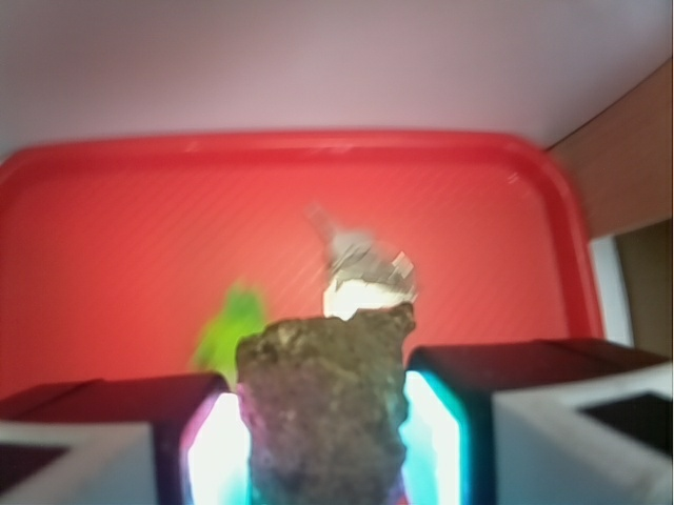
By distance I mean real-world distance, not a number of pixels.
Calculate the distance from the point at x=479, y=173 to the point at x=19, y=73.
~297 mm.

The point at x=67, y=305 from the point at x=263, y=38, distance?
~199 mm.

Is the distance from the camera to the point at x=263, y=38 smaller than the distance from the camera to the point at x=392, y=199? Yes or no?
Yes.

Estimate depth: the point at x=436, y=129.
~246 mm.

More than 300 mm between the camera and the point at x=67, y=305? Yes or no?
No.

